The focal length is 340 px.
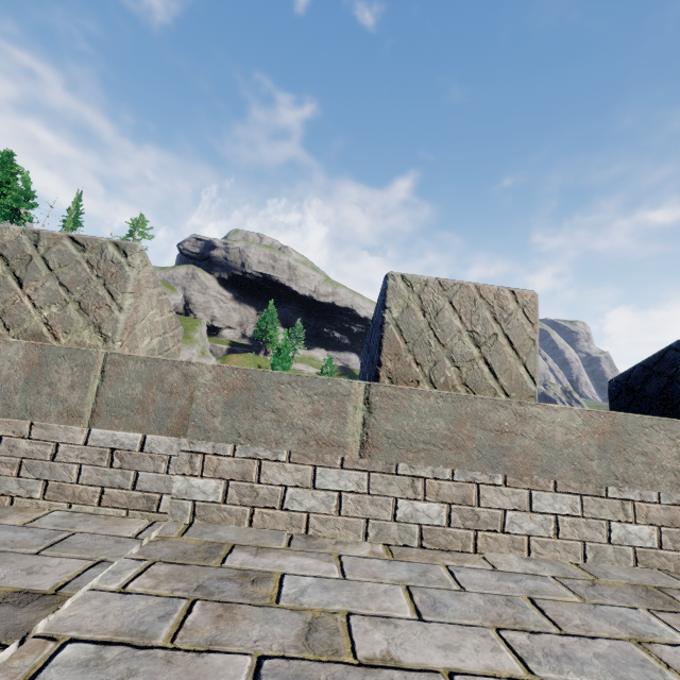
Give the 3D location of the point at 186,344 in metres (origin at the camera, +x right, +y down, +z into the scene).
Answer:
(-22.86, 0.71, 50.62)

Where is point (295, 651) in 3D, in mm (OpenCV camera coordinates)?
(-160, 1131, 1233)

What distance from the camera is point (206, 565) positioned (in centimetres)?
174

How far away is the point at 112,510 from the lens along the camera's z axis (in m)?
2.21

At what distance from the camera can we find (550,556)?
2.32 meters

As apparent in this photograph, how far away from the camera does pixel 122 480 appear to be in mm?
2248

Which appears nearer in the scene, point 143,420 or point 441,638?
point 441,638

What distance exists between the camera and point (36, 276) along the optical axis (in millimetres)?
2811

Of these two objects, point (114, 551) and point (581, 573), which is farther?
point (581, 573)

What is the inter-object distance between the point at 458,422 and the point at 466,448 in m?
0.19

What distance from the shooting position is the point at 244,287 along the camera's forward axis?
77000 millimetres

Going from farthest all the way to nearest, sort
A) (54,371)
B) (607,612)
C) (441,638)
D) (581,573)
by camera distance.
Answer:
(54,371), (581,573), (607,612), (441,638)

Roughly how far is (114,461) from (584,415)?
10.9 feet

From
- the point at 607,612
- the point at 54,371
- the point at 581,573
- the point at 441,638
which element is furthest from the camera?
the point at 54,371

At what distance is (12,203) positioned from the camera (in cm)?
3831

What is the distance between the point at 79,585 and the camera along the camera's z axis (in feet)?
4.68

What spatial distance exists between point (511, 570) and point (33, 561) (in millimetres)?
2546

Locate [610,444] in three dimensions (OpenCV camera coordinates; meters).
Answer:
(1.96, 0.76, 2.47)

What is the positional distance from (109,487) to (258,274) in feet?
250

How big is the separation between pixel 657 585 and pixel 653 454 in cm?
84

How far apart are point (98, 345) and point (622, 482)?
13.4ft

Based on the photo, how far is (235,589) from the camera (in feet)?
5.16

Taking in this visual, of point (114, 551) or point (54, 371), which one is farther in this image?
point (54, 371)
